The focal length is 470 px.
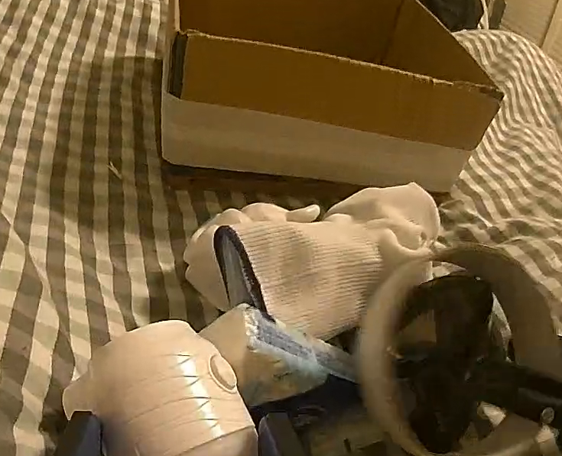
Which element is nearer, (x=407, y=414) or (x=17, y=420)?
(x=17, y=420)

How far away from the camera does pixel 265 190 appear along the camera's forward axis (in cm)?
31.8

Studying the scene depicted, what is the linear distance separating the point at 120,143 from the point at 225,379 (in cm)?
23.9

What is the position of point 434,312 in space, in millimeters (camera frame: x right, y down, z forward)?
(59, 29, 170)

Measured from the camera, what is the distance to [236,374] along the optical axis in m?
0.137

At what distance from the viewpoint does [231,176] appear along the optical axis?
1.004ft

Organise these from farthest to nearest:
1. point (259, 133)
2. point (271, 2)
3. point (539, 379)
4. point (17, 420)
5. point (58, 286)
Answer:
point (271, 2) → point (259, 133) → point (58, 286) → point (539, 379) → point (17, 420)

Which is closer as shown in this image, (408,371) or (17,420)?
(17,420)

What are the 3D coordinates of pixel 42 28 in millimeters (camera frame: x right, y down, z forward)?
(-196, -185, 351)

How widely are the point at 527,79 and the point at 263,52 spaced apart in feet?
1.400

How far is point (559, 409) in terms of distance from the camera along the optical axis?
0.125 meters

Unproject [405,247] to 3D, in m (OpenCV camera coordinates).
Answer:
(0.059, 0.007, 0.219)

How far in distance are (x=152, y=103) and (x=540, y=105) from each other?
448 mm

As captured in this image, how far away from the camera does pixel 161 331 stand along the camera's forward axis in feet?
0.400

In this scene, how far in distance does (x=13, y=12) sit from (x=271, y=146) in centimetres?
26.9

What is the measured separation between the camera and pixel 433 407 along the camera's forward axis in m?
0.160

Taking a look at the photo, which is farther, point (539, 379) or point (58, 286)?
point (58, 286)

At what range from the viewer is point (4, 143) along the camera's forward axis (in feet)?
0.886

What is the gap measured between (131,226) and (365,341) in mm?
159

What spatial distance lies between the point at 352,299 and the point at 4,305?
0.470 ft

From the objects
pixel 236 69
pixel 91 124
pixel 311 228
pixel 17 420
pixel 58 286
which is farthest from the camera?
pixel 91 124

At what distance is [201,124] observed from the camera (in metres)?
0.270

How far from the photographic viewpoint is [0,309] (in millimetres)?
136
